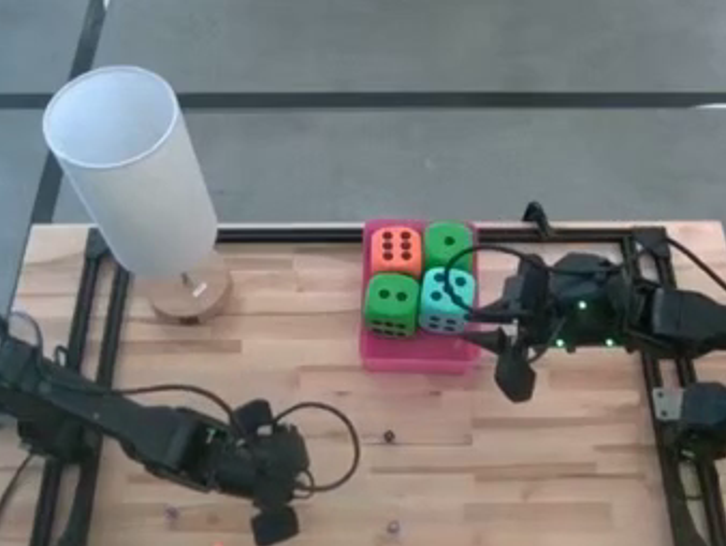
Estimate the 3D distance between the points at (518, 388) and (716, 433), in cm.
29.8
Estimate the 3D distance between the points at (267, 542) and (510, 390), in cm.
35.8
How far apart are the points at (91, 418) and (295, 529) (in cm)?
29.7
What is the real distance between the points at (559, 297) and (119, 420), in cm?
52.0
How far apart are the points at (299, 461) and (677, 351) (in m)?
0.45
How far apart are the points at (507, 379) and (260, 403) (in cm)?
33.3
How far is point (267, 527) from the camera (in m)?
0.86
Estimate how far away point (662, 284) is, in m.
0.77
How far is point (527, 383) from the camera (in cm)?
82.4
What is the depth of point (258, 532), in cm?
86.7
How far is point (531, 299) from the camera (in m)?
0.79
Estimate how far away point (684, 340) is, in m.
0.73
